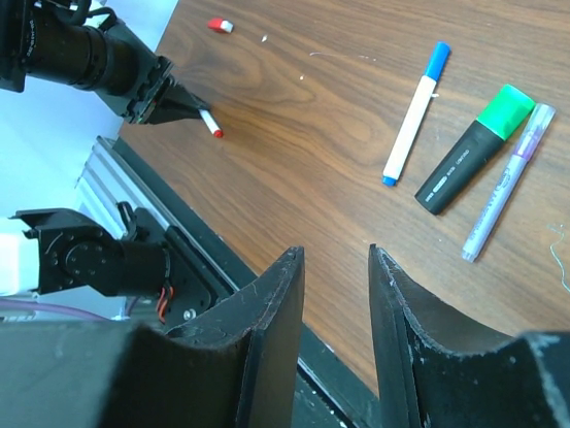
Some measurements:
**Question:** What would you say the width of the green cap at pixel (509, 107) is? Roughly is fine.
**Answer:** 3 cm

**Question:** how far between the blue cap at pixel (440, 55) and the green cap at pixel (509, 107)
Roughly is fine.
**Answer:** 8 cm

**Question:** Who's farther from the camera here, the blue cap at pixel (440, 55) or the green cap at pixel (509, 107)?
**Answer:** The blue cap

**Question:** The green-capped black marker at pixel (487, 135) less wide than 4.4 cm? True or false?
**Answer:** True

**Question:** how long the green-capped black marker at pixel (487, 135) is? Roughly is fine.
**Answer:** 10 cm

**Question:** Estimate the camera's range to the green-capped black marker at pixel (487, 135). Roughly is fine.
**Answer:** 29 cm

